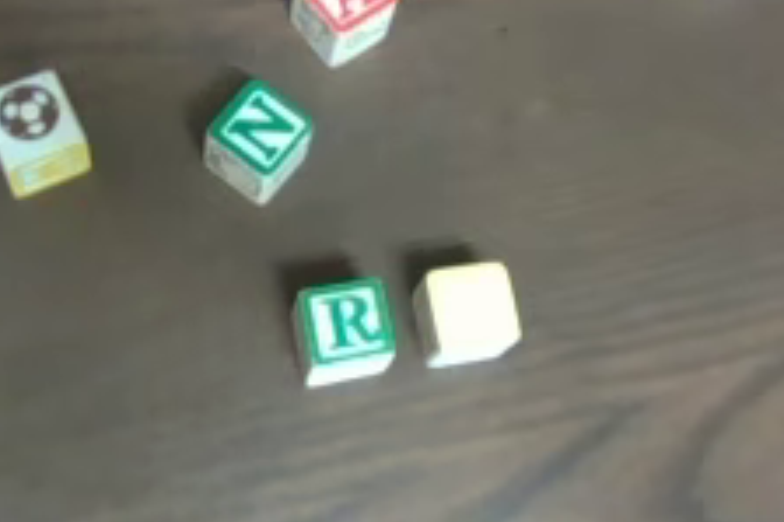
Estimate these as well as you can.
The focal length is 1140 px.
How wide should I open the fingers to get around the green-faced cube located at (x=264, y=131)?
[A] 0.15 meters
[B] 0.09 meters
[C] 0.03 meters
[D] 0.06 meters
C
Depth of the green-faced cube located at (x=264, y=131) from the viewer?
[A] 0.42 meters
[B] 0.26 meters
[C] 0.16 meters
A
